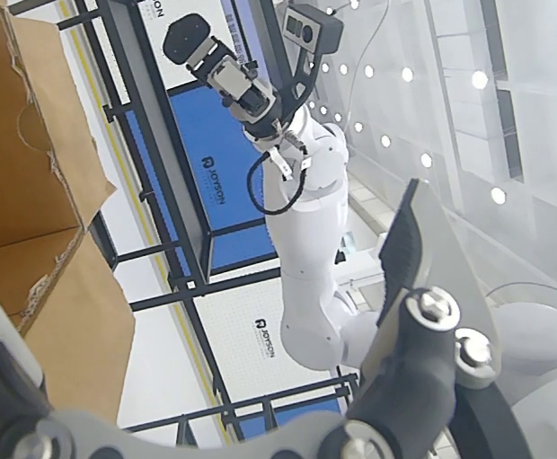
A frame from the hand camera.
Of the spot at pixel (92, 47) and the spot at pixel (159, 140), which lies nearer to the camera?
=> the spot at pixel (159, 140)
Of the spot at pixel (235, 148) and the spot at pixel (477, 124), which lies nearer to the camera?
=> the spot at pixel (235, 148)
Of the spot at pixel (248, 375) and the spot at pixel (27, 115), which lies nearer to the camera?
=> the spot at pixel (27, 115)
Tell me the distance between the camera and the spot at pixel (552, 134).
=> approx. 4.80 metres
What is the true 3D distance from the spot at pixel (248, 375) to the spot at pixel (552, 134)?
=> approx. 3.92 metres
